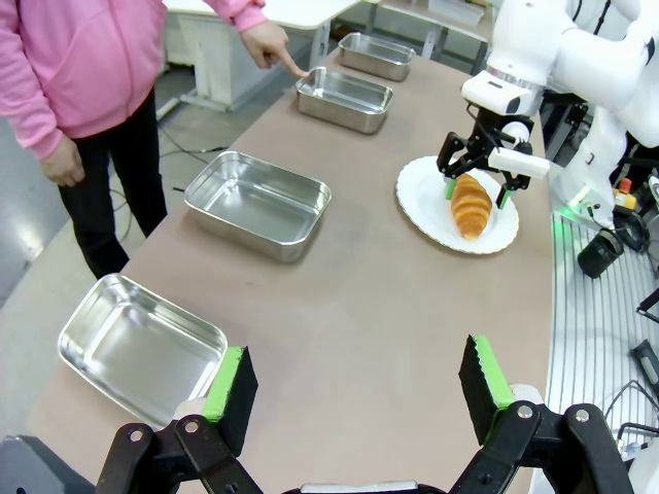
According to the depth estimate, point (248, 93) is 225 cm from the camera.
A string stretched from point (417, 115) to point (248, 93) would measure 181 cm.
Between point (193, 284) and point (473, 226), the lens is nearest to point (193, 284).
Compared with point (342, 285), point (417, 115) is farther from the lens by 28 cm.
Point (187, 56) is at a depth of 220 cm.
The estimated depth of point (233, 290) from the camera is 47 cm.
